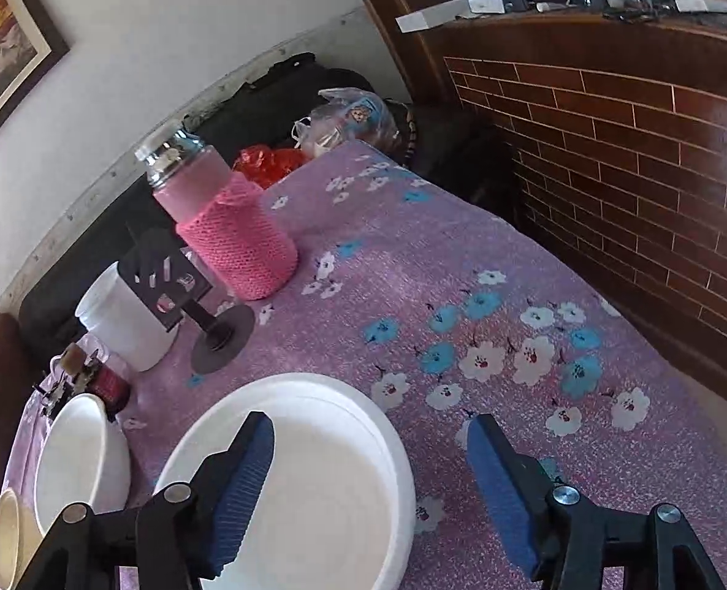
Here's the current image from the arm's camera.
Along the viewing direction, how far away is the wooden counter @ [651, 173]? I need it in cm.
About 54.2 centimetres.
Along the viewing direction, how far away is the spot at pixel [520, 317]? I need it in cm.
About 19.8 centimetres.
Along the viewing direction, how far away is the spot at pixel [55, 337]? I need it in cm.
About 124.8 centimetres.
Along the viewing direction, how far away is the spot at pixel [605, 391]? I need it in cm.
About 14.7 centimetres.
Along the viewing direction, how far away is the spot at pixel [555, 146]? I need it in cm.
About 76.3 centimetres.
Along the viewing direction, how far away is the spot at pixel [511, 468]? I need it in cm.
About 8.0 centimetres.
